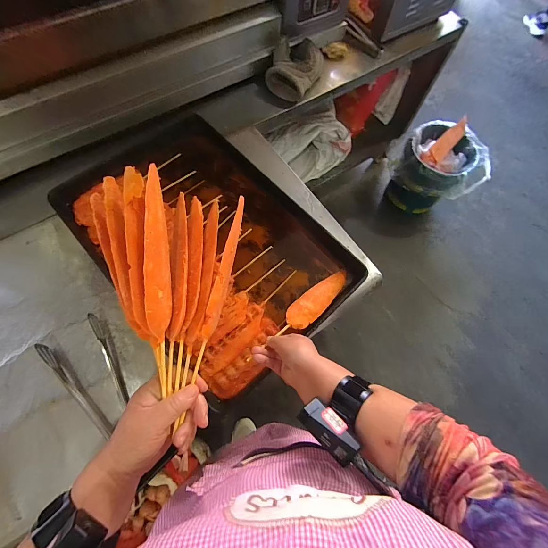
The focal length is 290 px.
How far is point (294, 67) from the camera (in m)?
0.826
